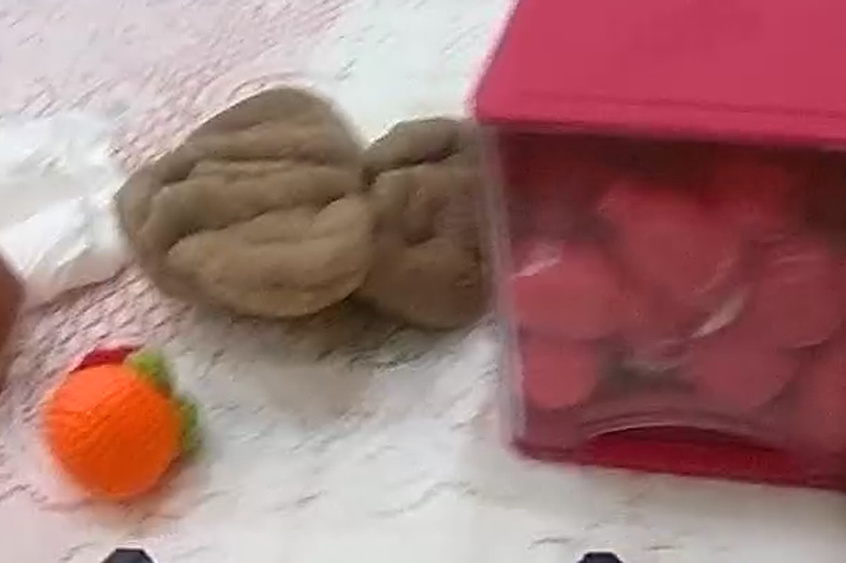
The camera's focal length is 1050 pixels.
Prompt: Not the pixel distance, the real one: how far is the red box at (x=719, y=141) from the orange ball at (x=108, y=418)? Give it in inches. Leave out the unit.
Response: 7.3

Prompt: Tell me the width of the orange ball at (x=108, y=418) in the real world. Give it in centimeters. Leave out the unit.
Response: 4.2

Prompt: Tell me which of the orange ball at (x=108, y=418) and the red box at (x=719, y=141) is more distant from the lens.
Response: orange ball

